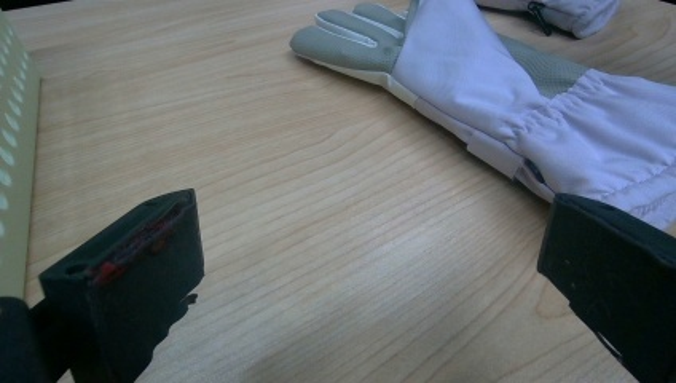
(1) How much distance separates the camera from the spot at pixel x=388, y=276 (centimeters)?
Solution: approx. 13.2 cm
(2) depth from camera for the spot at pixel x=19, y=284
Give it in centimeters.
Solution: approx. 12.4 cm
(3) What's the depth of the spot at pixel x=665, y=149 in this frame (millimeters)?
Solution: approx. 141 mm
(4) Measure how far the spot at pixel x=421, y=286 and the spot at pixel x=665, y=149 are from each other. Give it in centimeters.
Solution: approx. 11.6 cm
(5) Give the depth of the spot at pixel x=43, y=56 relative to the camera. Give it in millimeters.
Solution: approx. 267 mm
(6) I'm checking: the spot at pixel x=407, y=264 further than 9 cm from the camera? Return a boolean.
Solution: true
